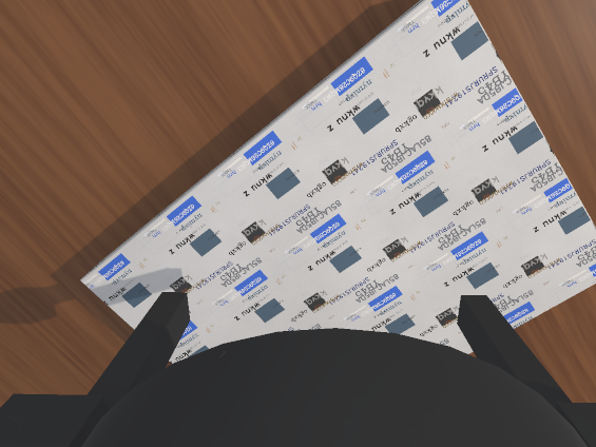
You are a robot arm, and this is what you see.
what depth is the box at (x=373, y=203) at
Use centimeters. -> 22.0 cm or so.
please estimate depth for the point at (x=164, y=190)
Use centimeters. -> I'd estimate 25.2 cm.
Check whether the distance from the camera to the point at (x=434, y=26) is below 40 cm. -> yep
